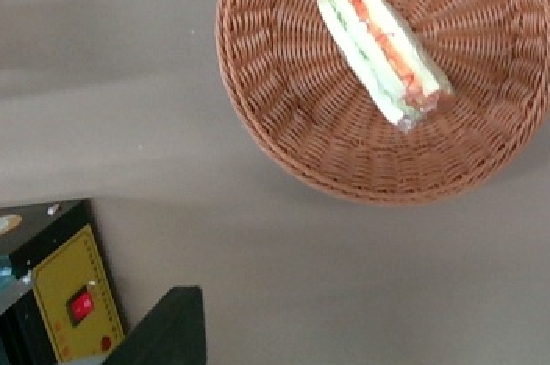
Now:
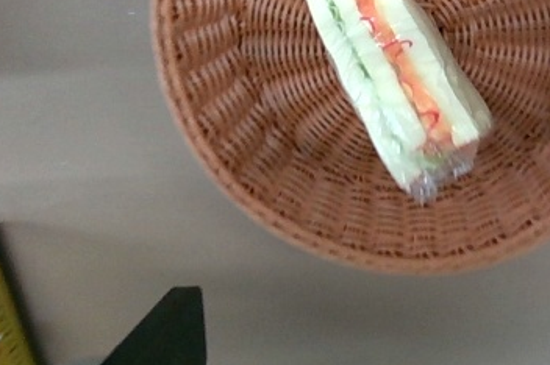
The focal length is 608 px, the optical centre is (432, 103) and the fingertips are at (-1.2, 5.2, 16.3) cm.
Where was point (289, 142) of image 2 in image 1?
[310, 118]
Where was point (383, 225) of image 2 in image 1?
[380, 173]
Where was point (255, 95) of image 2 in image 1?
[284, 85]
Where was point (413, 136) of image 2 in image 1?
[398, 90]
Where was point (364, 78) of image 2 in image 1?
[364, 59]
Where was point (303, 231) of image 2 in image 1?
[324, 178]
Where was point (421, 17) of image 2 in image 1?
[399, 19]
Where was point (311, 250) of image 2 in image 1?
[329, 192]
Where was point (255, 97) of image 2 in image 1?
[284, 86]
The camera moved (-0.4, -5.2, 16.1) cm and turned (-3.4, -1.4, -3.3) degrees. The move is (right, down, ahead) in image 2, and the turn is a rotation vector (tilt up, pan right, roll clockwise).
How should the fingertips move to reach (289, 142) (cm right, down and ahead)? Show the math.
Same point in image 1: (310, 118)
Lens distortion: small
Corrected for the turn = (310, 118) rotated by (3.4, 1.4, 3.3) degrees = (326, 75)
Parallax in y = 75 − 142 = -67 px
Pixels from centre = 75 − 103 = -28 px
Depth = (focal length × move down − pixels from centre × move ahead) / parallax = (608 × (-5.2) − (-28) × 16.1) / (-67) = (-3161.6 − (-450.8)) / (-67) = -2710.8 / (-67) = 40.5 cm
Right of the camera = (x − centre x) × depth / focal length = (289 − 432) × 40.5 / 608 = -9.5 cm
Down from the camera = (y − centre y) × depth / focal length = (142 − 103) × 40.5 / 608 = 2.6 cm
From the fingertips = (right, down, depth) − fingertips = (-9.5, 2.6, 40.5) − (-1.2, 5.2, 16.3) = (-8.3, -2.6, 24.2) cm
Would closing now pinch that exact spot? no
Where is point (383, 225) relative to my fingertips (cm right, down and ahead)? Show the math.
Same point in image 1: (380, 173)
Lens distortion: small
Corrected for the turn = (380, 173) rotated by (3.4, 1.4, 3.3) degrees = (392, 134)
Parallax in y = 134 − 225 = -91 px
Pixels from centre = 134 − 103 = 31 px
Depth = (focal length × move down − pixels from centre × move ahead) / parallax = (608 × (-5.2) − 31 × 16.1) / (-91) = (-3161.6 − 499.1) / (-91) = -3660.7 / (-91) = 40.2 cm
Right of the camera = (x − centre x) × depth / focal length = (383 − 432) × 40.2 / 608 = -3.2 cm
Down from the camera = (y − centre y) × depth / focal length = (225 − 103) × 40.2 / 608 = 8.1 cm
From the fingertips = (right, down, depth) − fingertips = (-3.2, 8.1, 40.2) − (-1.2, 5.2, 16.3) = (-2.0, 2.9, 23.9) cm
Would closing now pinch that exact spot? no
